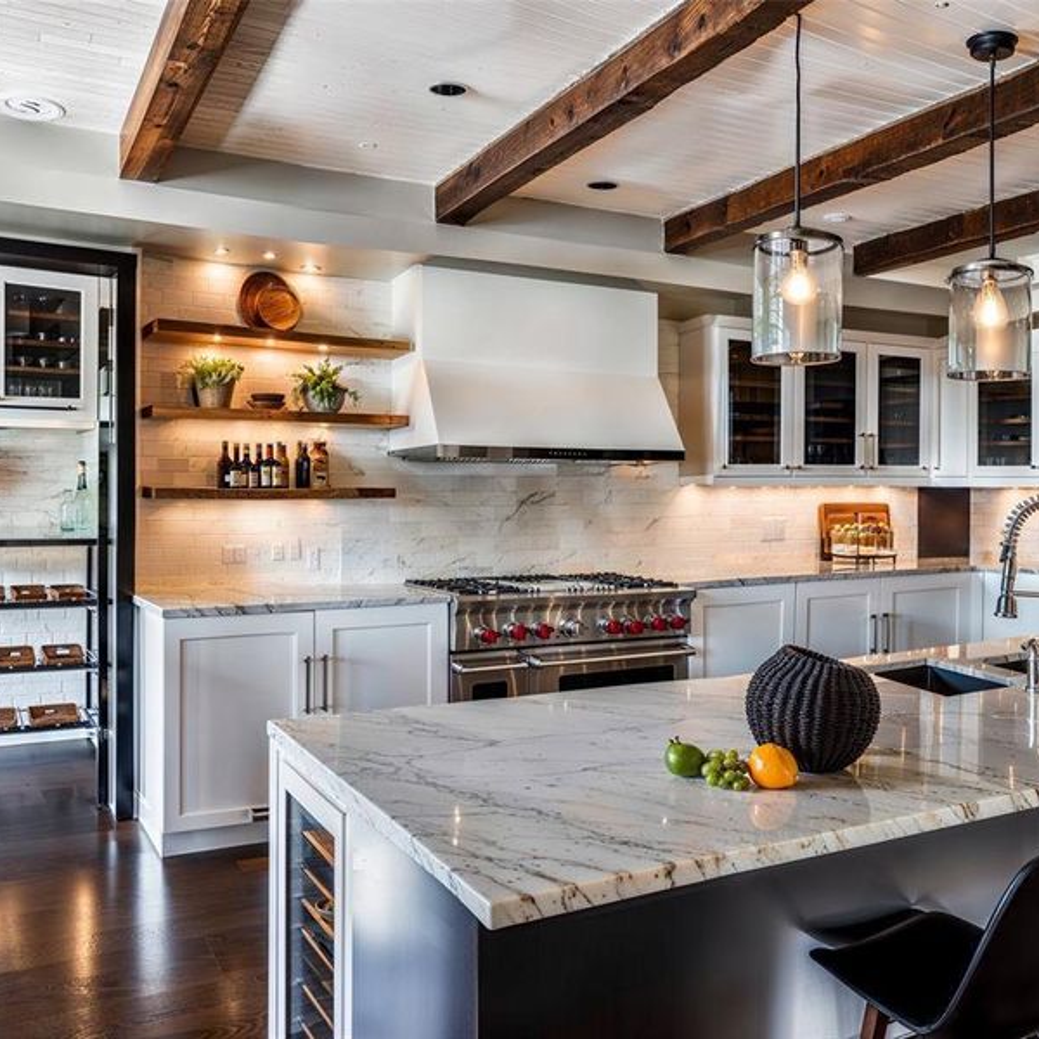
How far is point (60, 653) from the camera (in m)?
4.541
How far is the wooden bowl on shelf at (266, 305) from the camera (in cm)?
452.0
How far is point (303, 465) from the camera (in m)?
4.602
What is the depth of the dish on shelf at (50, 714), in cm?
445.3
